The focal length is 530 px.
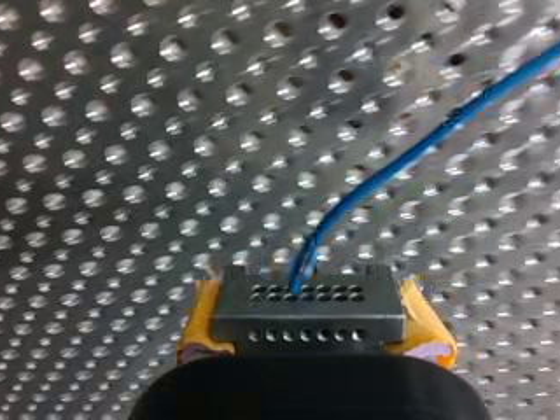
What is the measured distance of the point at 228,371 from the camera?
3.08 inches

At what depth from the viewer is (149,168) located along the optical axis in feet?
0.756

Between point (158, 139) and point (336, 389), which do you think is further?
point (158, 139)

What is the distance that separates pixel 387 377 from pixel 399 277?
173 mm

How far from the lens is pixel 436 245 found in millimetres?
232

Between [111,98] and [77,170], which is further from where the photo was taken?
[77,170]

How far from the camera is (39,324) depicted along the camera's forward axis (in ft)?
0.982

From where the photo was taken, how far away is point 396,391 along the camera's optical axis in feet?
0.245

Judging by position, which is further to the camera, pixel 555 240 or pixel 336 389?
pixel 555 240

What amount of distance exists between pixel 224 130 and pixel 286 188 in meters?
0.036

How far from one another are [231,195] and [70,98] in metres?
0.075

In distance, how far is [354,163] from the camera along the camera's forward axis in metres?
0.215

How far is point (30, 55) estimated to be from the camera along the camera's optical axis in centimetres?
20.9

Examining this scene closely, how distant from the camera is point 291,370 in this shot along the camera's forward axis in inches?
3.11

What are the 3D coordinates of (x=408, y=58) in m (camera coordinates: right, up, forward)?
(0.046, 0.054, 0.189)

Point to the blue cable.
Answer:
[450,123]

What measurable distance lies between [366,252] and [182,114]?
10.2 cm

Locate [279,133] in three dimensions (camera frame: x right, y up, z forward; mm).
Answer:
(0, 31, 213)
